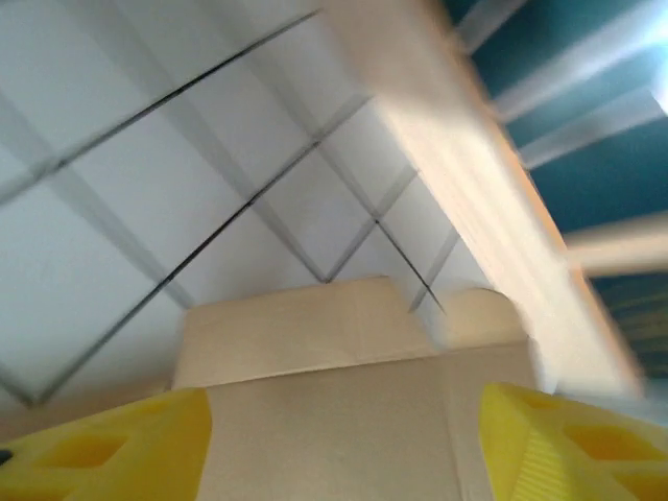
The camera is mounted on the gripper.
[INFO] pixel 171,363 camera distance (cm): 28.3
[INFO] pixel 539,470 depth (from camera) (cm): 6.7
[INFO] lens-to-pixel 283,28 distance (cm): 39.5
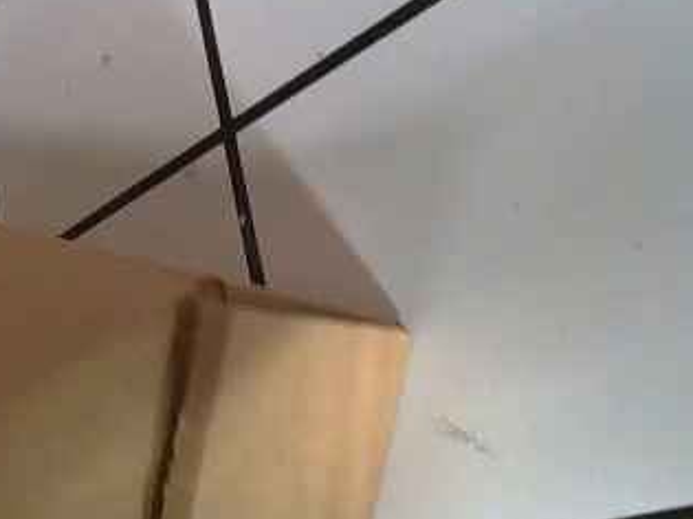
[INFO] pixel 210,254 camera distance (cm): 19.6
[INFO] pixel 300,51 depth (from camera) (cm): 18.9
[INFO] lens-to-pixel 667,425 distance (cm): 13.4
